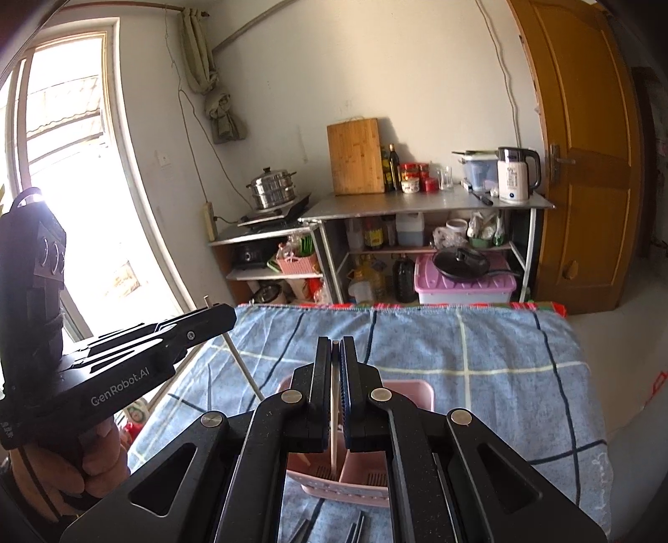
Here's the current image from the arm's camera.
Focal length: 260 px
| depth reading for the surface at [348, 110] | 1.25 metres |
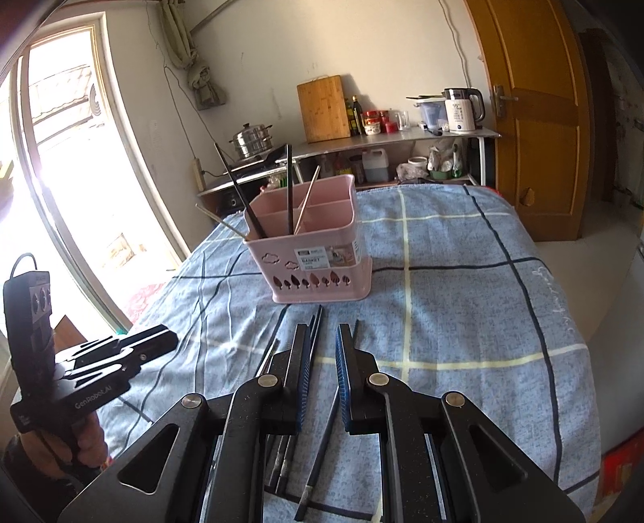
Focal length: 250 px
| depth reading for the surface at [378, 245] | 0.40 metres |
